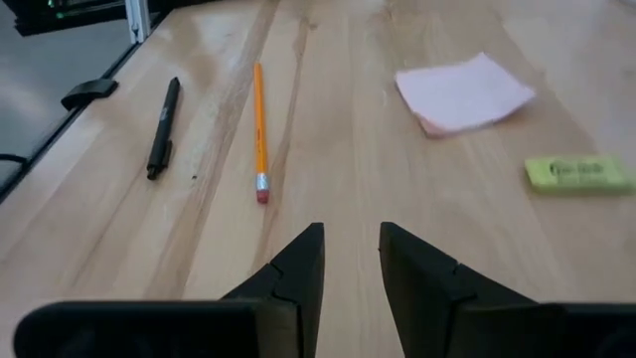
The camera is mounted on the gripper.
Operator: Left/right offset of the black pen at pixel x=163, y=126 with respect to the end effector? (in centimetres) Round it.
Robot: left: 14
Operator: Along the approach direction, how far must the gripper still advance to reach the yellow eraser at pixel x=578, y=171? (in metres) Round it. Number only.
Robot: 0.07
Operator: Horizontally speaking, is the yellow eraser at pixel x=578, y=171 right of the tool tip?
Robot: Yep
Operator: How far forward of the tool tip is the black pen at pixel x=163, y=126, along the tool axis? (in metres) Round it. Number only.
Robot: 0.17
